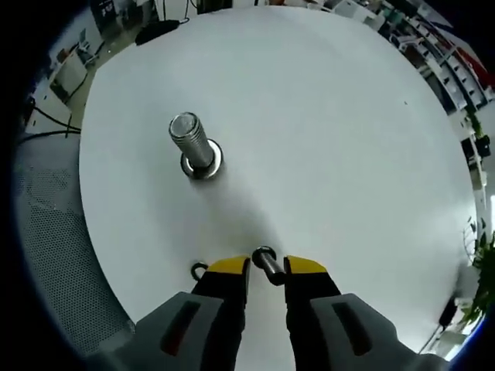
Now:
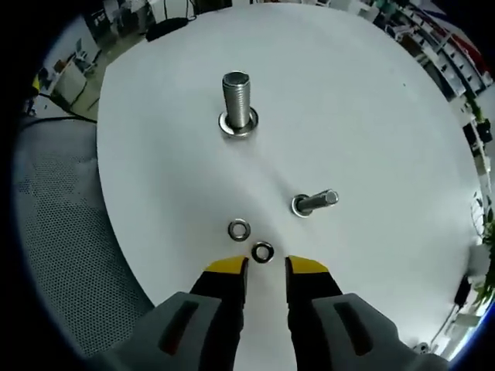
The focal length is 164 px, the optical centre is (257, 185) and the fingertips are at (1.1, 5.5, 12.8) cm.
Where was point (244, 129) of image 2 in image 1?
[209, 169]
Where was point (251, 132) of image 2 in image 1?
[217, 170]
